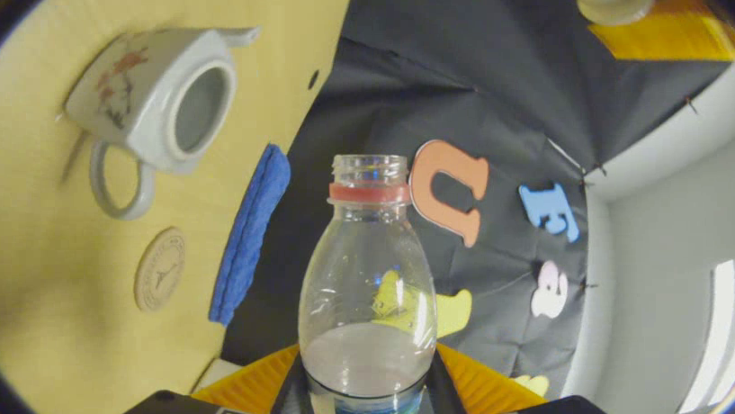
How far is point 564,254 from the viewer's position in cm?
106.9

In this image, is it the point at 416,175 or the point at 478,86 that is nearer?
the point at 416,175

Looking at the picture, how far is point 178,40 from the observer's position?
0.243 feet

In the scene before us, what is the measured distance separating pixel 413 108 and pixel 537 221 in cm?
71.4

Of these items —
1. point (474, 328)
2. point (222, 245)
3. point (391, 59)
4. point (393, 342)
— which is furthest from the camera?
point (391, 59)

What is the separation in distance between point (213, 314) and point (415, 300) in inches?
17.85

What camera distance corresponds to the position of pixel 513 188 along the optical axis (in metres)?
1.048

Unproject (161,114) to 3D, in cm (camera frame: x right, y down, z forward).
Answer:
(-7.2, -3.8, 7.7)

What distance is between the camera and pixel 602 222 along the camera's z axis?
213.8 cm

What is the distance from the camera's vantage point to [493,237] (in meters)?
0.930

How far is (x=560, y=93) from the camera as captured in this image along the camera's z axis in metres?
0.953

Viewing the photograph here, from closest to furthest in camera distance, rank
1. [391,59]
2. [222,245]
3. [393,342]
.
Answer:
1. [393,342]
2. [222,245]
3. [391,59]

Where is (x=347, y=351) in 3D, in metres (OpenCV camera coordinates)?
(-0.008, 0.065, 0.101)

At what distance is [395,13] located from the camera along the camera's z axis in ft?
2.455

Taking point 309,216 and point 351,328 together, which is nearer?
point 351,328

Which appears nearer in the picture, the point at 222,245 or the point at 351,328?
the point at 351,328

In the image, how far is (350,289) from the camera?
105mm

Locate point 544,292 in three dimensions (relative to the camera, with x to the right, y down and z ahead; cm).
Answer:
(70.8, 37.8, 94.8)

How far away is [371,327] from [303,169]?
71.0cm

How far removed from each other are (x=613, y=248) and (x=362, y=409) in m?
3.192

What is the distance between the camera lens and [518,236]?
983mm

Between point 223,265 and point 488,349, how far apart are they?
83.6 centimetres

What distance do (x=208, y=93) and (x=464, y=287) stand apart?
2.857ft
